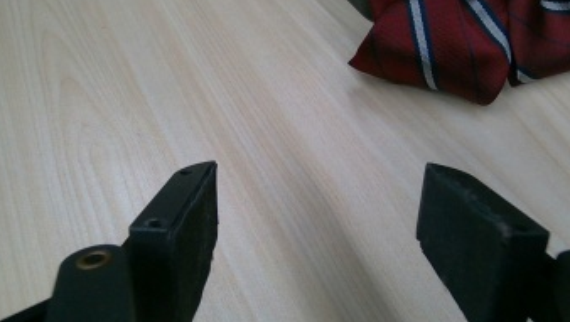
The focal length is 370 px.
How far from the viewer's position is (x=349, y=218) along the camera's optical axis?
160 mm

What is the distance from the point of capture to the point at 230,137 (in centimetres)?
18.2

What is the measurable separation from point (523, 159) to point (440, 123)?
1.48 inches

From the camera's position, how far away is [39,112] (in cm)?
20.4

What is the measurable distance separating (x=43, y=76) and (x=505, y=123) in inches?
9.83

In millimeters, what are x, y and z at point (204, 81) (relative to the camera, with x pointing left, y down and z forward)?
(43, -42, 196)

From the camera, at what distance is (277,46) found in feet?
0.651

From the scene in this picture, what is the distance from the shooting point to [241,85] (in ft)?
0.630

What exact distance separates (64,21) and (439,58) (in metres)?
0.220

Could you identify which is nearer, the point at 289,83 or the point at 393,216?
the point at 393,216

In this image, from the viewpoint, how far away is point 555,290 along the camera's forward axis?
6.1 centimetres

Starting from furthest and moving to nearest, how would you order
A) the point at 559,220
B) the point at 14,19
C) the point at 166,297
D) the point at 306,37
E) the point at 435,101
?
the point at 14,19, the point at 306,37, the point at 435,101, the point at 559,220, the point at 166,297

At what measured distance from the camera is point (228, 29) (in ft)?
0.678

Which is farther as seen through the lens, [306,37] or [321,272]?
[306,37]

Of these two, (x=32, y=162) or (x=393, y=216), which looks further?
(x=32, y=162)

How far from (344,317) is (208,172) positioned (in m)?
0.090

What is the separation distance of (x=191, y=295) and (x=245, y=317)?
8.0 centimetres

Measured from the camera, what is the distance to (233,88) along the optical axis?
7.56 inches

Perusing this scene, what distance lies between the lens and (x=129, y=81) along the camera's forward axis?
0.665 ft

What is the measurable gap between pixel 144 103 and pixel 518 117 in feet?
0.608

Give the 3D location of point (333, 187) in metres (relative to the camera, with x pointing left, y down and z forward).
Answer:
(-0.022, 0.012, 0.166)

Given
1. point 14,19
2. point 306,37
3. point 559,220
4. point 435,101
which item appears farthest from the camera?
point 14,19

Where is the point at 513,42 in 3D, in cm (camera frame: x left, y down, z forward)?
(-10.1, -5.2, 16.1)
